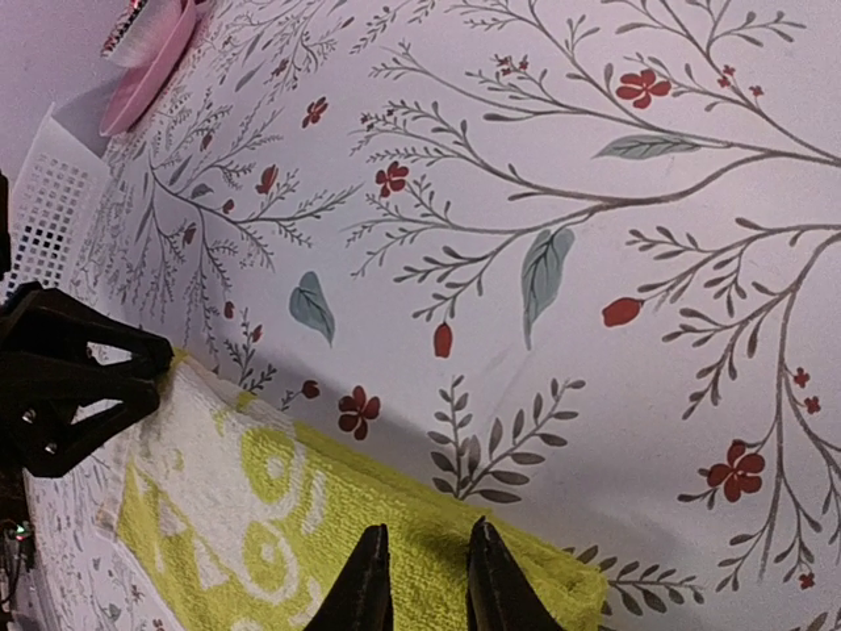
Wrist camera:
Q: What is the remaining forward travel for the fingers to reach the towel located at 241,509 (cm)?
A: Approximately 3.3 cm.
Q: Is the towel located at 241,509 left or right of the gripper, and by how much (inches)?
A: It's 2.5 in to the left.
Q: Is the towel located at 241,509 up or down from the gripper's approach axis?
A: It's down.
